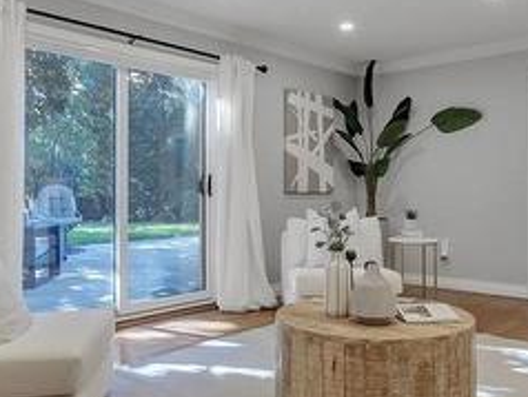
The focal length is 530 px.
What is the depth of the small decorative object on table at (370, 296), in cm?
203.9
